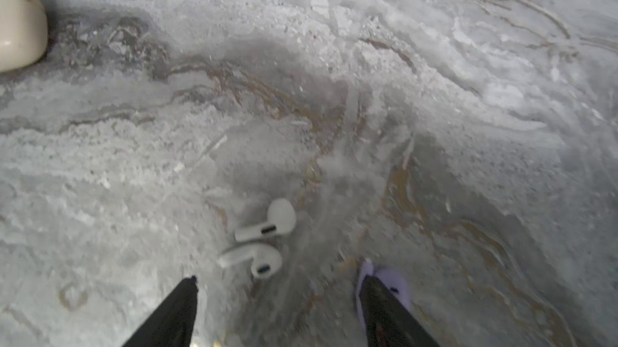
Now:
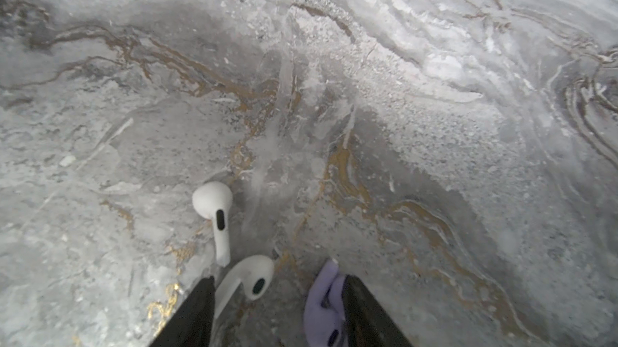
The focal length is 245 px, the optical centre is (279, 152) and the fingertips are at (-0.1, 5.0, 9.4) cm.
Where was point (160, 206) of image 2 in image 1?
[247, 208]
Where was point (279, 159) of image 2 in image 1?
[345, 175]
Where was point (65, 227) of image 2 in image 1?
[176, 219]
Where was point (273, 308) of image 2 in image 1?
[338, 304]
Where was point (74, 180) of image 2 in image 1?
[183, 183]
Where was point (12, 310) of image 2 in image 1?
[141, 279]
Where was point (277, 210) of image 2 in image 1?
[342, 219]
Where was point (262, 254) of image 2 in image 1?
[328, 256]
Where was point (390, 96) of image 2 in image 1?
[448, 123]
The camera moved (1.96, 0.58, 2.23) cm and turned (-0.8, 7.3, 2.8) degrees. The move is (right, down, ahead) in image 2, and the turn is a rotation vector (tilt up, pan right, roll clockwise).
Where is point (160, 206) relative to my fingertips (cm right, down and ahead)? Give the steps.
Same point in image 1: (247, 208)
Lens distortion: small
Without the rotation = (247, 208) rotated by (0.8, -7.3, -2.8) degrees = (217, 208)
Shift in x = 217 - 160 = 57 px
Pixels from centre = 217 - 279 = -62 px
Depth = (focal length * move right - pixels from centre * move ahead) / shift = (245 * 1.96 - (-62) * 2.23) / 57 = (480.2 - (-138.26)) / 57 = 618.46 / 57 = 10.9 cm
Right of the camera ≈ -5.3 cm
Down from the camera ≈ 2.2 cm
From the fingertips = (right, down, depth) - fingertips = (-5.3, 2.2, 10.9) - (-0.1, 5.0, 9.4) = (-5.2, -2.8, 1.5) cm
Between the fingers? no
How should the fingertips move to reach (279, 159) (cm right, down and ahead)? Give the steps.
Same point in image 1: (345, 175)
Lens distortion: small
Without the rotation = (345, 175) rotated by (0.8, -7.3, -2.8) degrees = (313, 169)
Shift in x = 313 - 279 = 34 px
Pixels from centre = 313 - 279 = 34 px
Depth = (focal length * move right - pixels from centre * move ahead) / shift = (245 * 1.96 - 34 * 2.23) / 34 = (480.2 - 75.82) / 34 = 404.38 / 34 = 11.9 cm
Right of the camera = (x - centre x) * depth / focal length = (279 - 279) * 11.9 / 245 = 0.0 cm
Down from the camera = (y - centre y) * depth / focal length = (159 - 152) * 11.9 / 245 = 0.3 cm
From the fingertips = (right, down, depth) - fingertips = (0.0, 0.3, 11.9) - (-0.1, 5.0, 9.4) = (0.1, -4.7, 2.5) cm
Between the fingers? no
